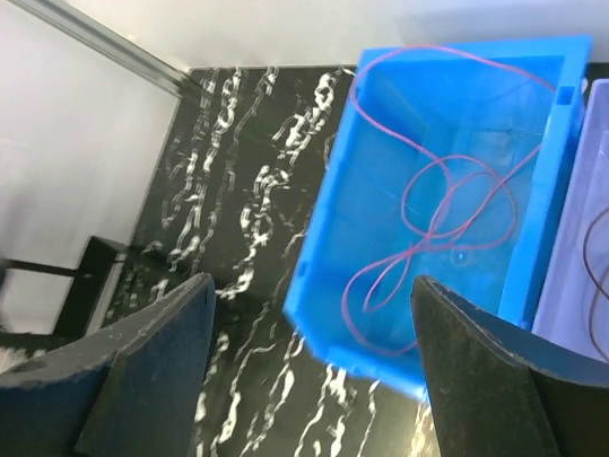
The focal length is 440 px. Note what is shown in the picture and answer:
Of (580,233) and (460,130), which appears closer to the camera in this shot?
(580,233)

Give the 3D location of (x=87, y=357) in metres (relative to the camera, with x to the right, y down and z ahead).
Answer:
(-0.039, 0.023, 0.081)

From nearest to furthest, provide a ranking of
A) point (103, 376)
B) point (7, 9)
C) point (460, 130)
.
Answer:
1. point (103, 376)
2. point (460, 130)
3. point (7, 9)

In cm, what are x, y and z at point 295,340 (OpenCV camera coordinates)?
(-0.9, 11.1, 44.0)

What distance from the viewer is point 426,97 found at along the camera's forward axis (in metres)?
0.35

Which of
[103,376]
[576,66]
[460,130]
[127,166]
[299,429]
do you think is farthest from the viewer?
[127,166]

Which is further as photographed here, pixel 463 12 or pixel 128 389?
pixel 463 12

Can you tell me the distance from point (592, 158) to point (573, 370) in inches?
11.42

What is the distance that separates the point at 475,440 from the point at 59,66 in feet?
2.19

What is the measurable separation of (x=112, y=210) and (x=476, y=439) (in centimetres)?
68.1

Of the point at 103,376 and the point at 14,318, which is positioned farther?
the point at 14,318

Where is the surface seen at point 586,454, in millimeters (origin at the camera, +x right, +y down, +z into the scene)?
(37, 30, 56)

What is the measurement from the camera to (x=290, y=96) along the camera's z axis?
1.732 ft

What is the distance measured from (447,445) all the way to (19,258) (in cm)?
64.8

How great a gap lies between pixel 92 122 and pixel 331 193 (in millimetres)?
469

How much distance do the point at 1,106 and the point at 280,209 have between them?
0.38 m

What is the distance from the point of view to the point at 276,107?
538mm

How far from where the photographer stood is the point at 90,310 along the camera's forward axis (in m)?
0.65

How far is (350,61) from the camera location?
475 mm

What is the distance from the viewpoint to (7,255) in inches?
23.26

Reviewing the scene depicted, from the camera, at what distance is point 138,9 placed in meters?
0.51

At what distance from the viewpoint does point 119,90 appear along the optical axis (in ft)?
2.14

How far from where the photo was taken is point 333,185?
1.047 feet
